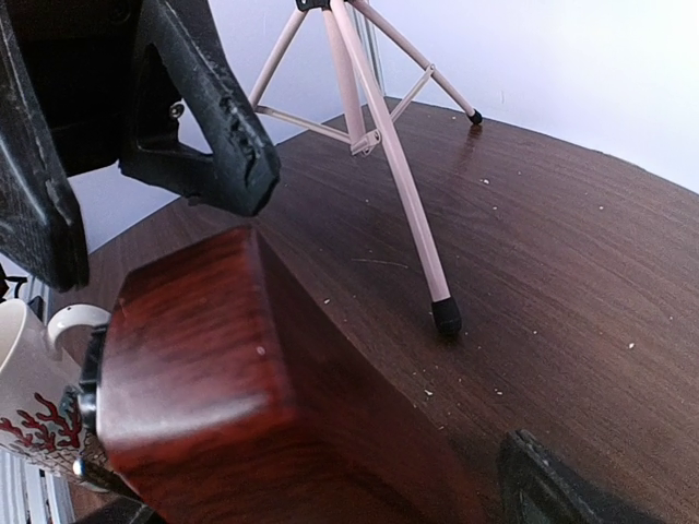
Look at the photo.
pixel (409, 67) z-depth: 64.5cm.
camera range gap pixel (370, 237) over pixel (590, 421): 18.3cm.
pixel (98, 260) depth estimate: 45.8cm.
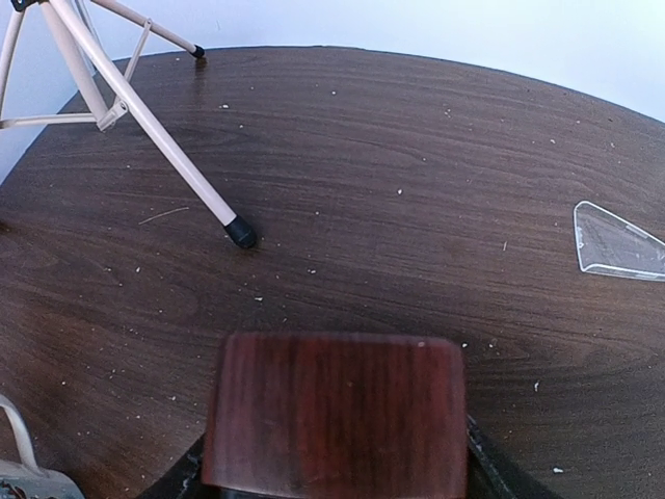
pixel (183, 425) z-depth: 21.5cm.
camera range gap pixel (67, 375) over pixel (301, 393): 16.6cm.
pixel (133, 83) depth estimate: 47.2cm.
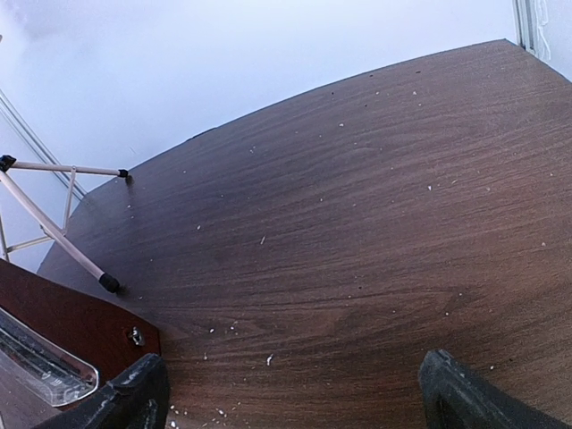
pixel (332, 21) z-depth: 42.8cm.
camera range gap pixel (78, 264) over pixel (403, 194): 20.9cm.
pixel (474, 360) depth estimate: 14.4cm.
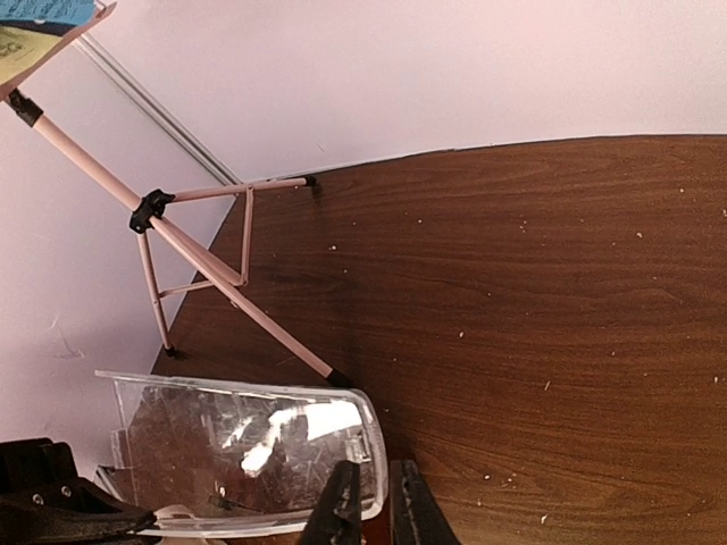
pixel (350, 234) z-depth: 56.9cm.
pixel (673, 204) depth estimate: 33.2cm.
